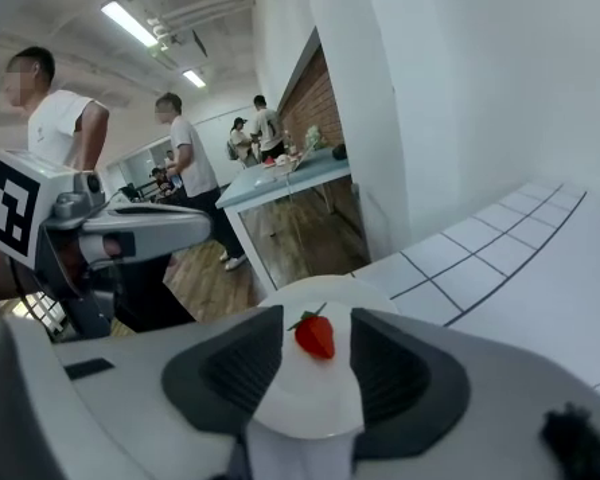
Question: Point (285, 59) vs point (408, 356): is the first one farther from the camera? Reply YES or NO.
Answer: YES

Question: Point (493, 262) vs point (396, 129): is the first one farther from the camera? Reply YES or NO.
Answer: NO

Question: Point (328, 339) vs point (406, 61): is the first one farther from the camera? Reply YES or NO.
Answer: NO

